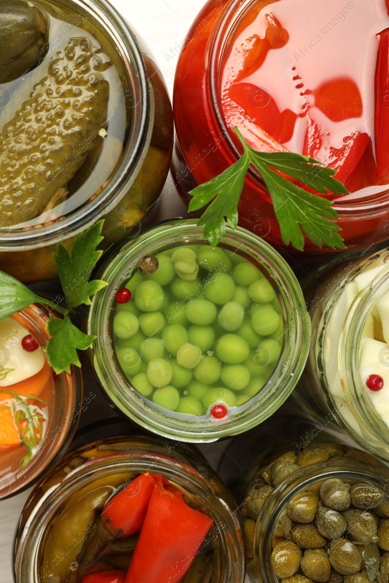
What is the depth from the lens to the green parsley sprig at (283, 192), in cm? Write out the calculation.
Edge pixels: (190, 190), (346, 189)
Actual size across the line of sight ≈ 4.8 cm
Size in the image = √((346 − 190)² + (190 − 189)²) = 156 px
Focal length ≈ 1070 px
Depth = focal length × actual size / size in the image = 1070 × 4.8 / 156 = 32.9 cm
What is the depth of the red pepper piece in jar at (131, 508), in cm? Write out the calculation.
Edge pixels: (104, 526), (155, 481)
Actual size across the line of sight ≈ 2.3 cm
Size in the image = √((155 − 104)² + (526 − 481)²) = 68 px
Depth = focal length × actual size / size in the image = 1070 × 2.3 / 68 = 36.2 cm
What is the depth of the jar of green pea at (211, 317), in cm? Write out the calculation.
Edge pixels: (85, 330), (309, 330)
Actual size across the line of sight ≈ 7.5 cm
Size in the image = 309 − 85 = 224 px
Depth = focal length × actual size / size in the image = 1070 × 7.5 / 224 = 35.8 cm
